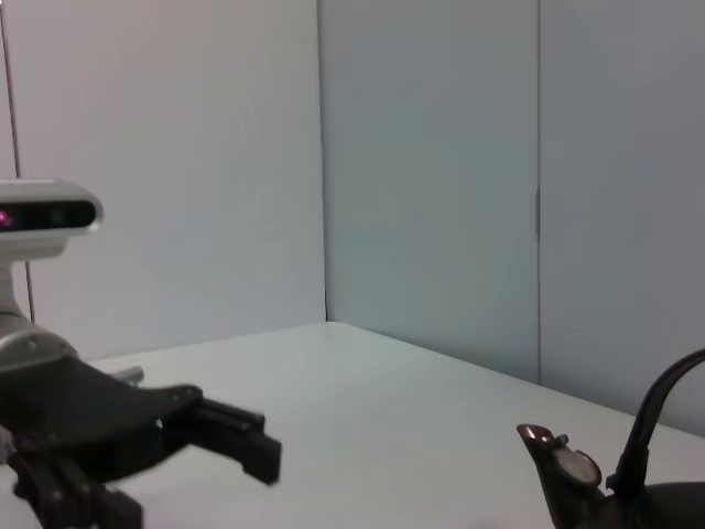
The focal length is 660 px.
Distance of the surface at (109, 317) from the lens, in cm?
83.8cm
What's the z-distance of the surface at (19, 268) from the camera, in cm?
78.1cm
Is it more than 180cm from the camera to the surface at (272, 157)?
no
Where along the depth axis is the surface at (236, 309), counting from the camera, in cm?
93.4cm
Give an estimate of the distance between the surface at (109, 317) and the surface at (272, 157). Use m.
0.305m
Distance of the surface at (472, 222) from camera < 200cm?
yes
